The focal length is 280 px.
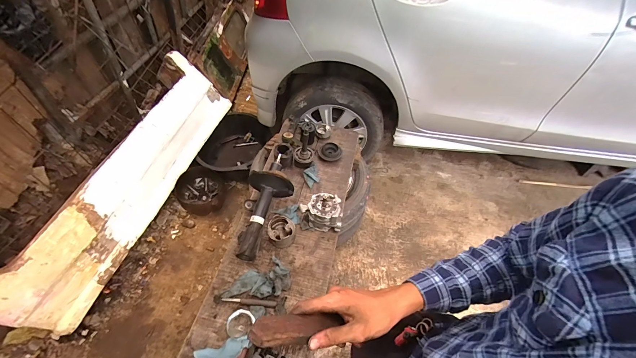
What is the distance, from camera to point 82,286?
1.086m

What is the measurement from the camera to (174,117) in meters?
1.454

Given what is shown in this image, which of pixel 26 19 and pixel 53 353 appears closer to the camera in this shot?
pixel 26 19

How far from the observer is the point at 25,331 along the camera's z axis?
107.9 cm

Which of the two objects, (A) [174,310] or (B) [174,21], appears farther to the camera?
(B) [174,21]

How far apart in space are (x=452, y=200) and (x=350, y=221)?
0.813 m

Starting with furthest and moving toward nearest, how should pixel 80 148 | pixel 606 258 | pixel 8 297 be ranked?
pixel 80 148
pixel 8 297
pixel 606 258

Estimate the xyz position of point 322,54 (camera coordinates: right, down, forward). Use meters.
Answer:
(0.022, -0.557, 1.269)

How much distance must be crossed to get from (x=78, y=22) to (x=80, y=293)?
104.5 cm

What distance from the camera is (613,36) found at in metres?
1.046

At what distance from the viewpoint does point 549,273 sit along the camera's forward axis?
247 mm

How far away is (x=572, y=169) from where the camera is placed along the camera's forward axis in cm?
183.4

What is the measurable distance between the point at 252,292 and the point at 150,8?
1.634m

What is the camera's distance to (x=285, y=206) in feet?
3.367

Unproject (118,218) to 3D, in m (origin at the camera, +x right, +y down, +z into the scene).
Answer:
(-0.847, 0.167, 1.200)

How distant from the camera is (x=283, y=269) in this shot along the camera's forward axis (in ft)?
2.863

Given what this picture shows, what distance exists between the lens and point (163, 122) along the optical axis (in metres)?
1.409

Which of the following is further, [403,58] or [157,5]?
[157,5]

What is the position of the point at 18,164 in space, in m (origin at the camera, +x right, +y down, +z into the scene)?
(-1.149, -0.057, 1.087)

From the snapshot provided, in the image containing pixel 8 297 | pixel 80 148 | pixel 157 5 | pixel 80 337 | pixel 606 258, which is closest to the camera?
pixel 606 258

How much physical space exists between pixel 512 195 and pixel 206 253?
5.991 feet

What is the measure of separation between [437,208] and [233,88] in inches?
62.81

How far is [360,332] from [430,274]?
0.135 meters
